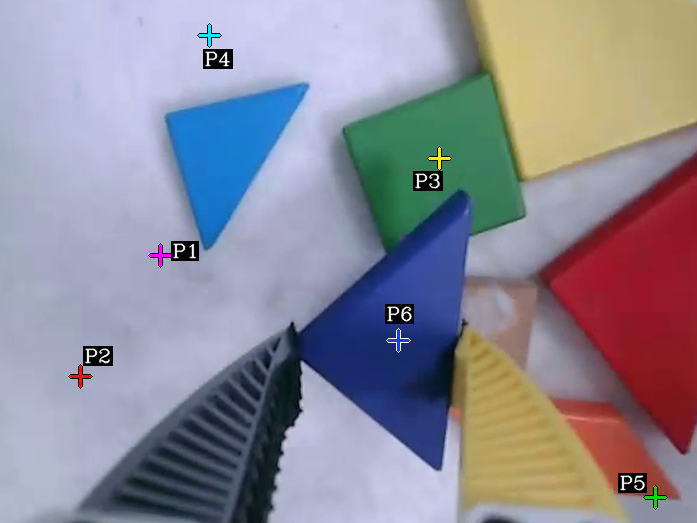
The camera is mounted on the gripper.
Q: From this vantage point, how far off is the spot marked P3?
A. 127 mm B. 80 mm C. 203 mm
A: A. 127 mm
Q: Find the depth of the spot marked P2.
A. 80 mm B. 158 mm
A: B. 158 mm
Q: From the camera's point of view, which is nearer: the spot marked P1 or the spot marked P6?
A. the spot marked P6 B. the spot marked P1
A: A. the spot marked P6
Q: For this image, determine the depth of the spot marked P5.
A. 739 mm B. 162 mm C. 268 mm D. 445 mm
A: B. 162 mm
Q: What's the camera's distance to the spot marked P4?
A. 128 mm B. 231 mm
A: A. 128 mm
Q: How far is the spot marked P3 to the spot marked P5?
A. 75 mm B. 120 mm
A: B. 120 mm
